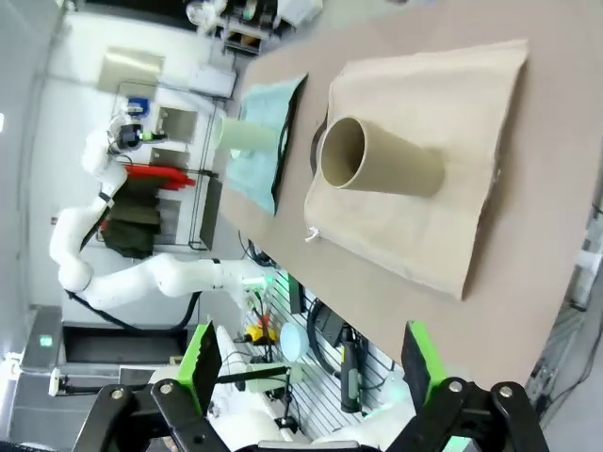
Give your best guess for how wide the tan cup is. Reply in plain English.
Maybe 7.4 cm.
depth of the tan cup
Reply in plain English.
The camera is 36.8 cm from the tan cup.
